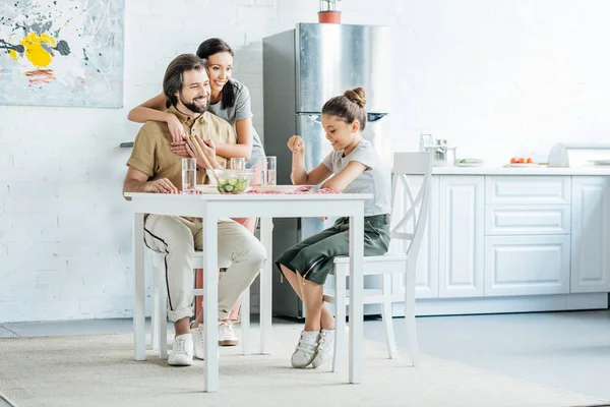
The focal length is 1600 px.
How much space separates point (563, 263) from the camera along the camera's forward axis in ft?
28.8

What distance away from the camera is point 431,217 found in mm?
8339

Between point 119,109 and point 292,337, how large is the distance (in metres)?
1.71

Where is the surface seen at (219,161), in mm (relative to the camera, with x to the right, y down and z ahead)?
(-340, -167, 6320)

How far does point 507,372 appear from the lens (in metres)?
5.85

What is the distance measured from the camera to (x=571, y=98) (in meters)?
9.69

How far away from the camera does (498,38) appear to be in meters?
9.38

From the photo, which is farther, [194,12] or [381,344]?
[194,12]

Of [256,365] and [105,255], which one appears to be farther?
[105,255]

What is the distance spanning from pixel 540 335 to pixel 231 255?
211cm

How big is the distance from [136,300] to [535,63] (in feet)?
13.6

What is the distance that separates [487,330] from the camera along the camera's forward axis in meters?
7.69

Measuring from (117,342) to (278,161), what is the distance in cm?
188

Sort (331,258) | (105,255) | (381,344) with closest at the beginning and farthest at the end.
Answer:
(331,258)
(381,344)
(105,255)

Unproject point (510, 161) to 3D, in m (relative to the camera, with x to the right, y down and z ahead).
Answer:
(1.17, -0.24, 9.07)

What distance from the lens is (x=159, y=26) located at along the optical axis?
8.25 m

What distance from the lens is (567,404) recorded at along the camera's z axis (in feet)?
16.0

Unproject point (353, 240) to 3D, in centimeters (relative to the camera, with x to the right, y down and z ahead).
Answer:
(16, 12, 537)

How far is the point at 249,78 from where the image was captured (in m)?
8.53

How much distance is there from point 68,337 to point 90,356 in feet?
2.79

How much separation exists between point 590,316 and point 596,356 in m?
2.08

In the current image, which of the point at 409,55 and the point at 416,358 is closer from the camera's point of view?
the point at 416,358

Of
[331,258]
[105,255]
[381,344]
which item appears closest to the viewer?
[331,258]
